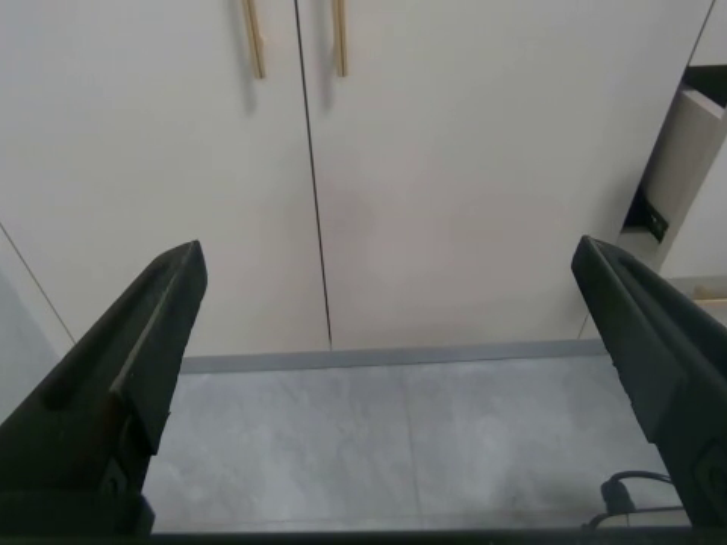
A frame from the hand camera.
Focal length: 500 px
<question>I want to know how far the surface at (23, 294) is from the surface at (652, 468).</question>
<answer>Going straight from the surface at (23, 294) to the surface at (652, 468) covers 97.5 cm.</answer>
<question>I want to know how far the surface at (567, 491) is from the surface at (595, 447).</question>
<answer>Going straight from the surface at (567, 491) to the surface at (595, 447) covers 9.5 cm.</answer>
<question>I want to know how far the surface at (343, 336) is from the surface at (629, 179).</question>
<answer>Going straight from the surface at (343, 336) to the surface at (629, 179) covers 45.9 cm.</answer>
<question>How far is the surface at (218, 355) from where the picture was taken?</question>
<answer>The depth of the surface at (218, 355) is 79.2 cm.</answer>
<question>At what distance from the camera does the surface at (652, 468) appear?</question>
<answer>The distance from the camera to the surface at (652, 468) is 76.2 cm.</answer>
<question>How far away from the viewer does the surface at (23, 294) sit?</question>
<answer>From the viewpoint of this photo, the surface at (23, 294) is 68.2 cm away.</answer>
